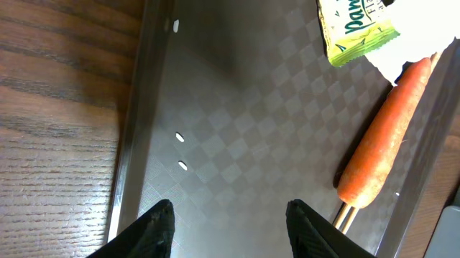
The range from the camera to the carrot @ [366, 172] is 18.6 cm.
The arm's lateral step to align the jaws with the brown serving tray @ [240, 87] is 0.6 cm to the right.
In the wrist camera view, aligning the jaws with the green-yellow foil wrapper @ [358, 29] takes a move of 8.9 cm to the right and 6.4 cm up.
The forward distance from the fingertips along the gripper's axis to the brown serving tray @ [240, 87] is 7.0 cm.
From the viewpoint of this photo, the green-yellow foil wrapper @ [358, 29] is 16.1 cm away.
